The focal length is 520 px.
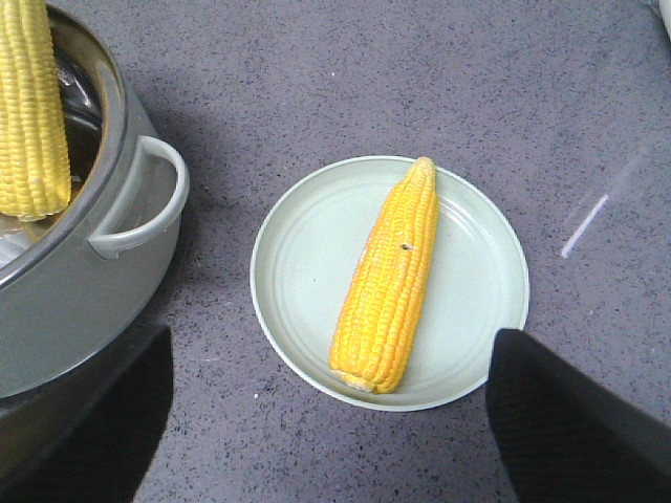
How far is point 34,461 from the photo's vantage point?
0.219ft

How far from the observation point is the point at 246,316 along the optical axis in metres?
0.379

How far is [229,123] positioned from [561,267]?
0.991ft

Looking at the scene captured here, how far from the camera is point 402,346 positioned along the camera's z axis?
0.326 meters

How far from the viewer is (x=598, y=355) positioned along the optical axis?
1.213 ft

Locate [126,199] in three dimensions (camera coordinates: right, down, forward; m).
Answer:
(-0.113, -0.019, 0.283)

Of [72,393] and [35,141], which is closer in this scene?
[72,393]

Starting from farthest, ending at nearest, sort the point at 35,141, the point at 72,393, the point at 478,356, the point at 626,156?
the point at 626,156
the point at 478,356
the point at 35,141
the point at 72,393

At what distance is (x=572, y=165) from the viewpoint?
1.481 ft

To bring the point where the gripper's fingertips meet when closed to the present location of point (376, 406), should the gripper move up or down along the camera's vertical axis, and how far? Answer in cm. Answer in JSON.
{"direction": "down", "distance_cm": 7.6}

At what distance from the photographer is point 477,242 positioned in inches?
15.43

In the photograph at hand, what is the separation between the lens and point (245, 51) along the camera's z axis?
1.682 ft

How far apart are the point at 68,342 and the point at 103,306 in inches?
1.07

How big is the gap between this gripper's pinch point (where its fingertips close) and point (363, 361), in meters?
0.204

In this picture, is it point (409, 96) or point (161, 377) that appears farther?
point (409, 96)

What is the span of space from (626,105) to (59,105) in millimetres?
467

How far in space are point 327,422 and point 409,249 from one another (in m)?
0.126

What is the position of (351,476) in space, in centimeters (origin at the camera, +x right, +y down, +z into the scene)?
(1.0, 15.1, 32.9)

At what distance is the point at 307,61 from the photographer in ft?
1.666

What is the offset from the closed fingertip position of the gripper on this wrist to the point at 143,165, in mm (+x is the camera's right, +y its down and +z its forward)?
(-107, -69, 173)

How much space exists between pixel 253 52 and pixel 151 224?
295 millimetres

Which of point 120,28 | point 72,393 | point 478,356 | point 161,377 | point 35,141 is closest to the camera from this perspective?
point 72,393

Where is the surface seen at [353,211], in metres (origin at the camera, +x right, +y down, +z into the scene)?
(0.014, -0.019, 0.409)

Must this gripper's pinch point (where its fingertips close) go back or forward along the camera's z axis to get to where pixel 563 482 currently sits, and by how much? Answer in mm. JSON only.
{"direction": "back", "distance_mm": 31}

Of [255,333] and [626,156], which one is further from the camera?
[626,156]

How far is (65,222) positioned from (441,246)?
25.4 cm

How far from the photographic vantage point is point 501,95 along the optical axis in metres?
0.489
